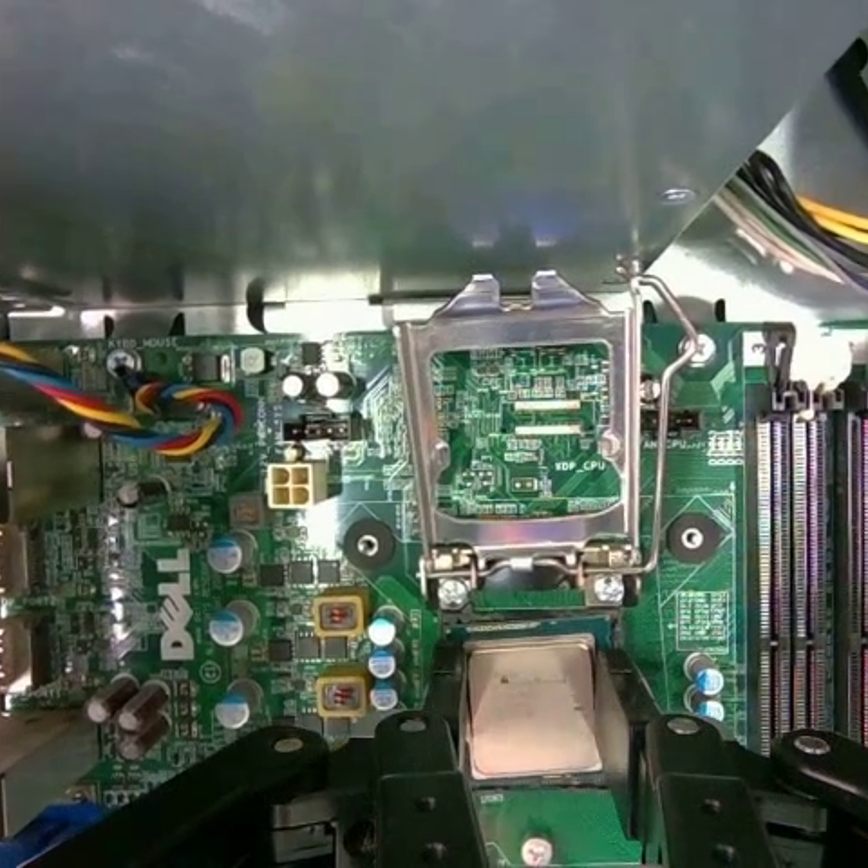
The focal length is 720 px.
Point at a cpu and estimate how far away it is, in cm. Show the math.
Location: (536, 707)
Endpoints: (527, 639), (534, 777)
Size in the image = sqrt((534 - 527)^2 + (777 - 639)^2) = 138 px
Actual size ≈ 3.1 cm
Depth = focal length * actual size / size in the image = 720 * 3.1 / 138 = 16.2 cm
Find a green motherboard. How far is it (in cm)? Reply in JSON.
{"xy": [203, 545], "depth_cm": 16.8}
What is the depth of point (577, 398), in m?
0.165
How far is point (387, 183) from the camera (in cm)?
8.8
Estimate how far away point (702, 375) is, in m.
0.165
